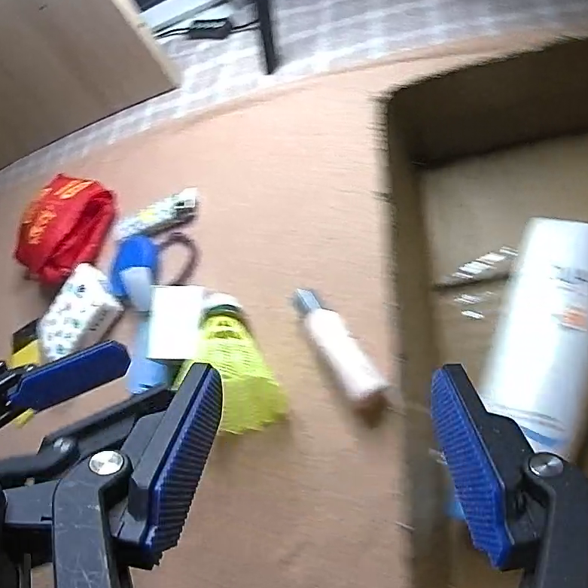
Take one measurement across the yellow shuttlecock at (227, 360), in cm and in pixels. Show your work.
Actual span ~ 6.7 cm
Endpoints: (204, 315), (261, 428)
Span in pixels = sqrt((261 - 204)**2 + (428 - 315)**2) = 127 px
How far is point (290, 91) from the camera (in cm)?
32.3
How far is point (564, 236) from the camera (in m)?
0.181
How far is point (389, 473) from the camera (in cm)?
19.4
